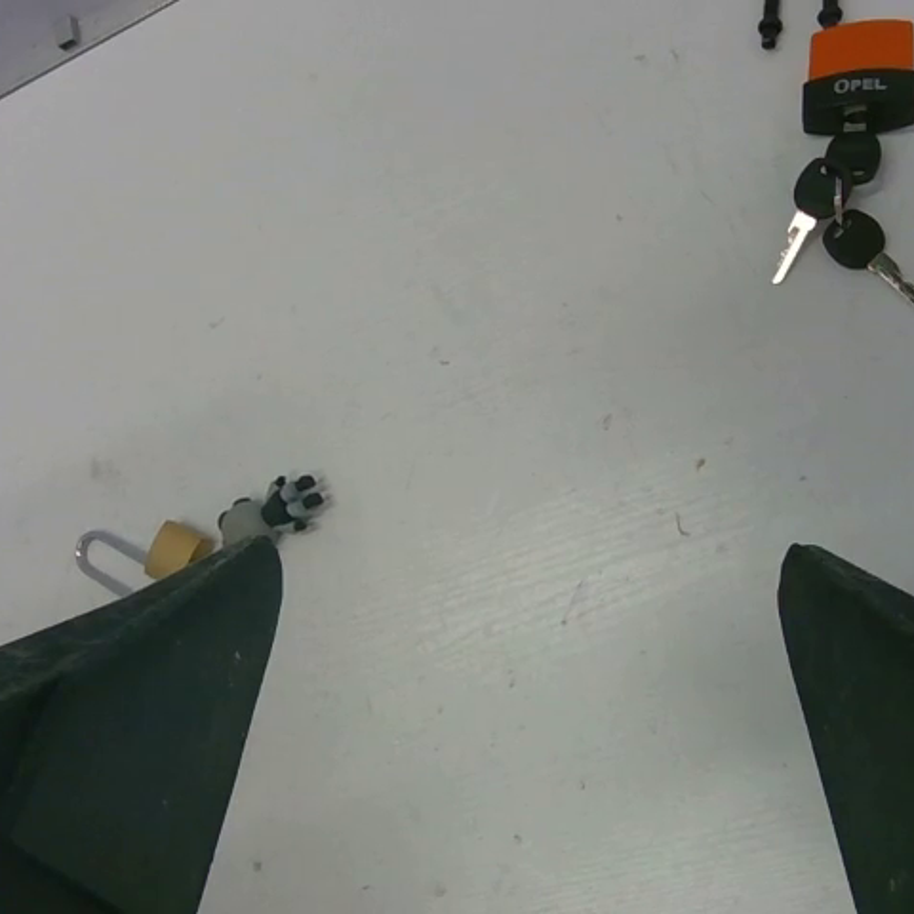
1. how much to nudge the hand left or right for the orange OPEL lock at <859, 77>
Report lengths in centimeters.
Something like 13.4 centimeters to the right.
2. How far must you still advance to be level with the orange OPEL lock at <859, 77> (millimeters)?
About 256 millimeters.
